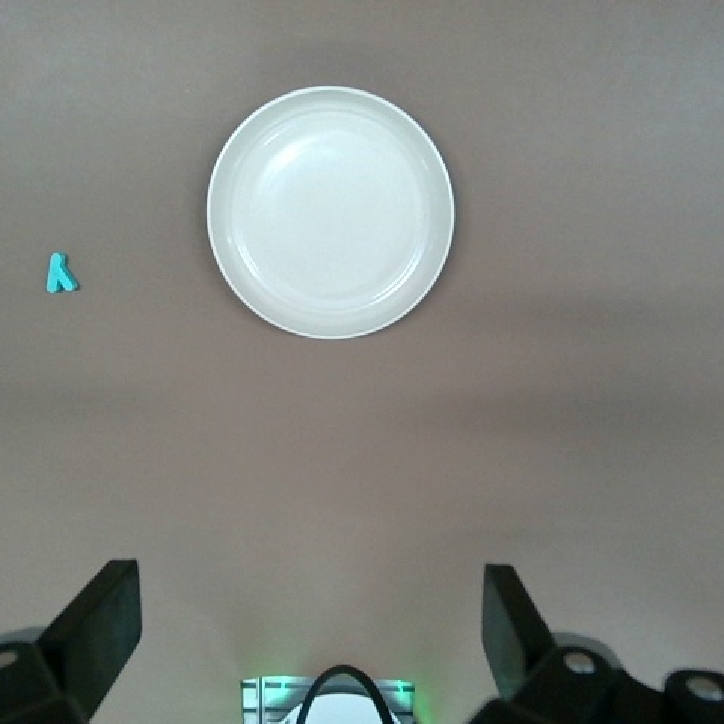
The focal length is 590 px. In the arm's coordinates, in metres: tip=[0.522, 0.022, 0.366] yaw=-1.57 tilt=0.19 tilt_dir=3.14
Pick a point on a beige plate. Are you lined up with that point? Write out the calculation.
Beige plate: at (332, 211)
Spot straight below the gripper: (338, 308)
Offset right in the picture ≈ -0.003 m
Offset up in the picture ≈ 0.081 m
Picture right, in the arm's axes = (cos(yaw), sin(yaw)) = (cos(-1.57), sin(-1.57)) = (0.001, -1.000)
Picture up, in the arm's axes = (-sin(yaw), cos(yaw)) = (1.000, 0.001)
Move = offset right × picture right + offset up × picture up = -0.003 × (0.001, -1.000) + 0.081 × (1.000, 0.001) = (0.081, 0.003) m
New position = tip + move = (0.522, 0.022) + (0.081, 0.003) = (0.603, 0.025) m
Length of the move = √(0.081² + 0.003²) = 0.081 m
Lined up (within 0.02 m)? 0.081 ≥ 0.02, so no
